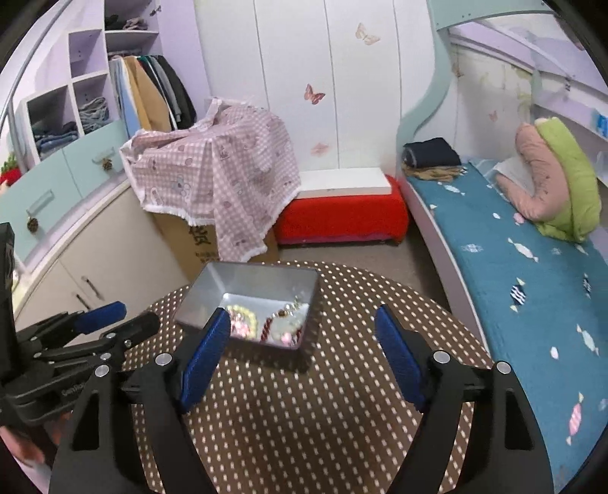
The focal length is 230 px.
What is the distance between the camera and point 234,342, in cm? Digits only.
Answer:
20
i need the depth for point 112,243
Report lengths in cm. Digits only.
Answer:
71
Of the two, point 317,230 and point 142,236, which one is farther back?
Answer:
point 317,230
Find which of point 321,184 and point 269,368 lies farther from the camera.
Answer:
point 321,184
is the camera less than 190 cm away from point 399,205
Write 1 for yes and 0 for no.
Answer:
1
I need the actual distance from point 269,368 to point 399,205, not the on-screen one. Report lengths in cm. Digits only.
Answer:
119
